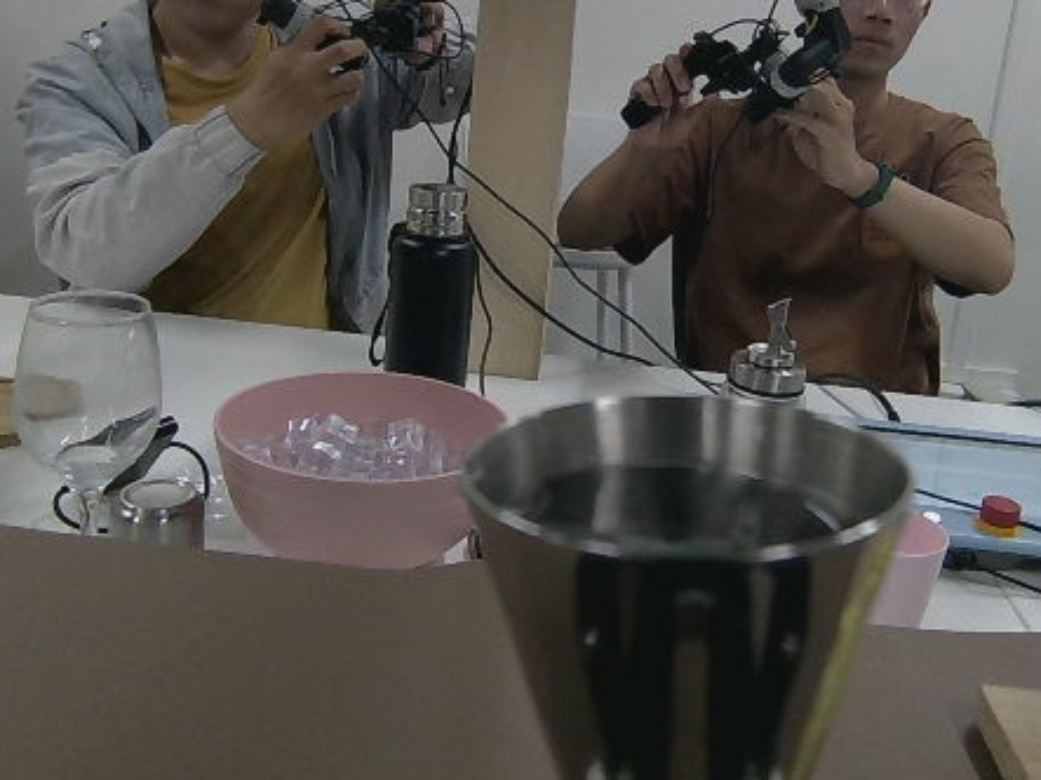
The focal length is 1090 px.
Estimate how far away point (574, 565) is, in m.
0.178
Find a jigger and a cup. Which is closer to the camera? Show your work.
Jigger: pixel (649, 581), depth ≈ 17.1 cm
Cup: pixel (922, 546), depth ≈ 69.2 cm
Depths: 17.1 < 69.2
Closer to the camera: jigger
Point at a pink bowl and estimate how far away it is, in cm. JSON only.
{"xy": [363, 522], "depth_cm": 64.6}
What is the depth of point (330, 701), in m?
0.432
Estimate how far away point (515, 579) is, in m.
0.193
